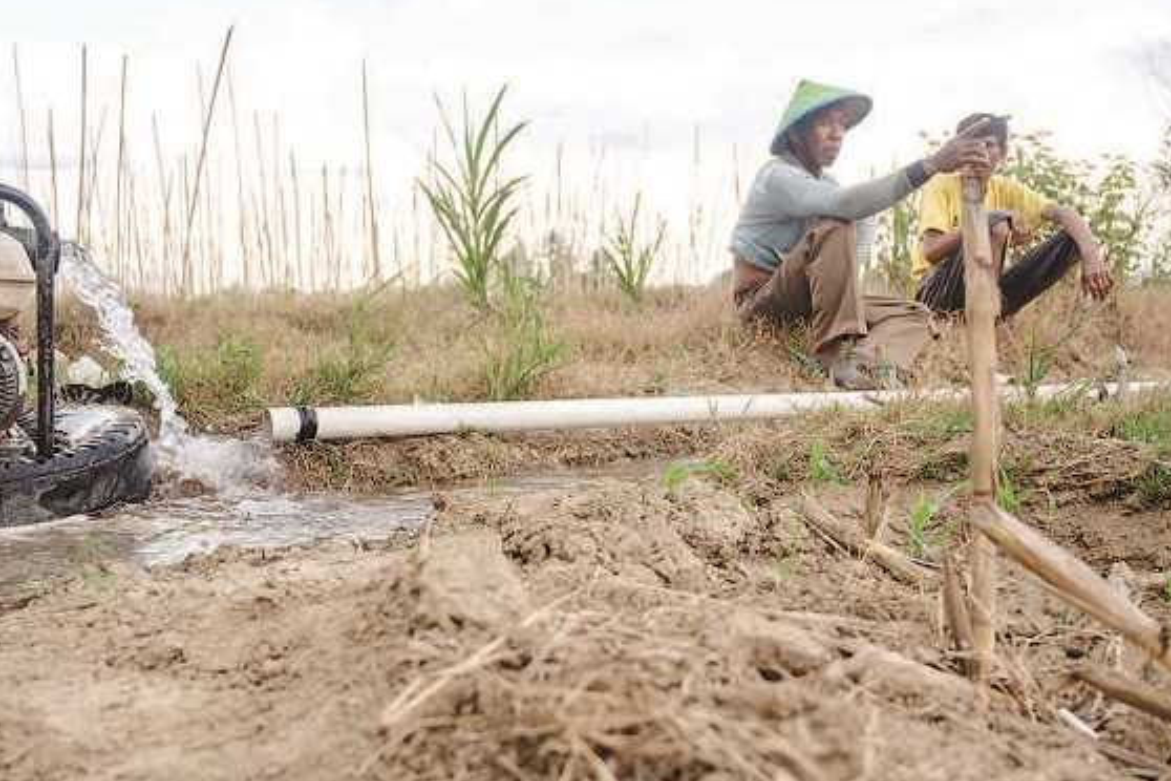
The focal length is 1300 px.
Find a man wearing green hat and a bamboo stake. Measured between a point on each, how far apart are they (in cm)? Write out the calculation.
Man wearing green hat: pixel (825, 240), depth: about 427.9 cm
Bamboo stake: pixel (983, 404), depth: about 159.9 cm
Gap in the image plane: about 75.0 cm
Depth gap = 427.9 - 159.9 = 268.0 cm
Total distance = sqrt(gap in the image plane^2 + depth gap^2) = sqrt(75.0^2 + 268.0^2) = 278.3 cm
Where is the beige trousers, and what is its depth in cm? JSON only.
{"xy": [834, 301], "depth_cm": 428.5}
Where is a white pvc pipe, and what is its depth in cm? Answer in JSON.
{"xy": [628, 414], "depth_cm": 371.4}
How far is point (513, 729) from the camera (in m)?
1.44
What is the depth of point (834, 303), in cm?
428.8
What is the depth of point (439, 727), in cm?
148.1
